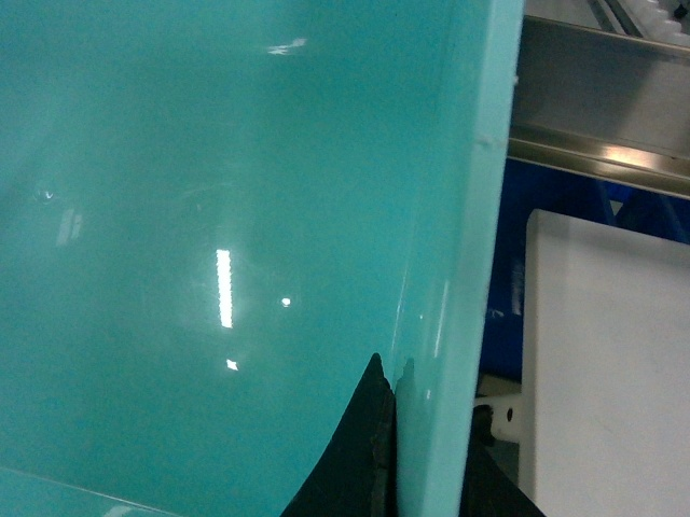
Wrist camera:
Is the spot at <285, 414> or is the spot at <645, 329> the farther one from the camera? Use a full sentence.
Between the spot at <285, 414> and the spot at <645, 329>, the more distant from the lens is the spot at <645, 329>.
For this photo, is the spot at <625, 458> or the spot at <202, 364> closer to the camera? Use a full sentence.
Comparing the spot at <625, 458> with the spot at <202, 364>, the nearer to the camera is the spot at <202, 364>.
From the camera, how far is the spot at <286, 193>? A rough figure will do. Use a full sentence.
From where the picture was taken, the spot at <286, 193> is about 16 centimetres away.
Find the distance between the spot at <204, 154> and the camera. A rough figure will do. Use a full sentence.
The estimated depth of the spot at <204, 154> from the camera is 17 centimetres.
